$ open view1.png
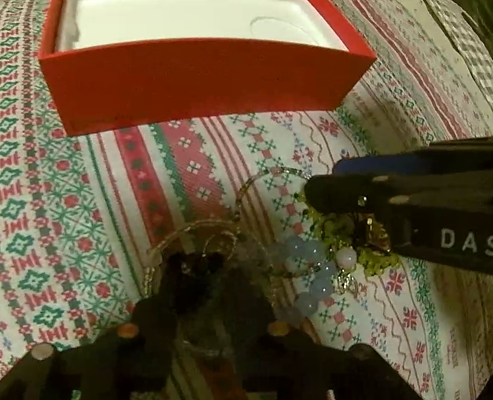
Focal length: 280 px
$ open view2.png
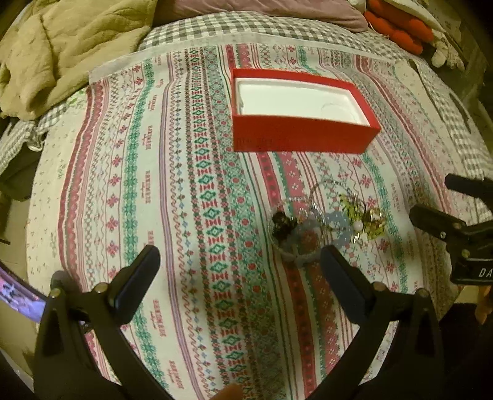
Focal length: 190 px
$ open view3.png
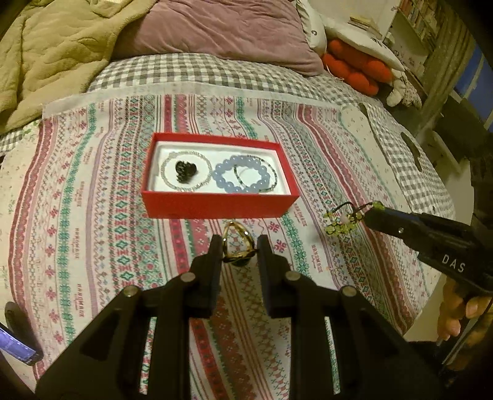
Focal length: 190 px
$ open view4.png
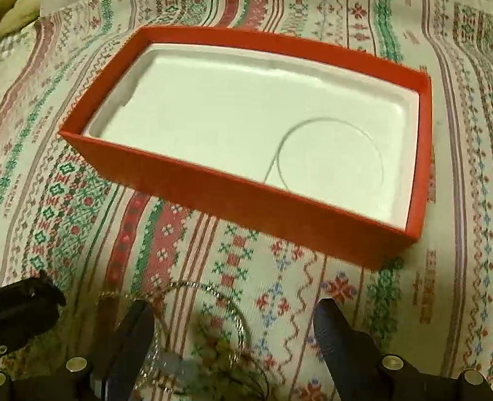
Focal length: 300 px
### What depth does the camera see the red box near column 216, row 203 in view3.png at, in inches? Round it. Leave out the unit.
8

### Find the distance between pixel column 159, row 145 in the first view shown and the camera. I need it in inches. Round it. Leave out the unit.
5

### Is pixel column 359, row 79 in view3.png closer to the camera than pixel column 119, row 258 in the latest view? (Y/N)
N

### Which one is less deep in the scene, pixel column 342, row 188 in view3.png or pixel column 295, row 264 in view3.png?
pixel column 295, row 264 in view3.png

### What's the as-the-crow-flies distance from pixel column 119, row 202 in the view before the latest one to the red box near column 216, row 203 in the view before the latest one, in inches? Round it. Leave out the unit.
5

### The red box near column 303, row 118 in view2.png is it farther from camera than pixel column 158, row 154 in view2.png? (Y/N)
N

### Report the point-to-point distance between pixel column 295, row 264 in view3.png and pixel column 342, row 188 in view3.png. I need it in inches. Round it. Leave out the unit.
7

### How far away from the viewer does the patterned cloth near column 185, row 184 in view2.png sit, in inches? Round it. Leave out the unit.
8

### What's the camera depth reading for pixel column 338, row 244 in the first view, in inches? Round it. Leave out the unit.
6

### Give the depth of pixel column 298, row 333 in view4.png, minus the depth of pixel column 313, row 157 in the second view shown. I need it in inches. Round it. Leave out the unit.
-3

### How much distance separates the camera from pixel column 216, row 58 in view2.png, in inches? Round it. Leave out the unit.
11

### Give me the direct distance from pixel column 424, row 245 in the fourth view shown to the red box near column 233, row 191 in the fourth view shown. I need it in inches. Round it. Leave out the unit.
4

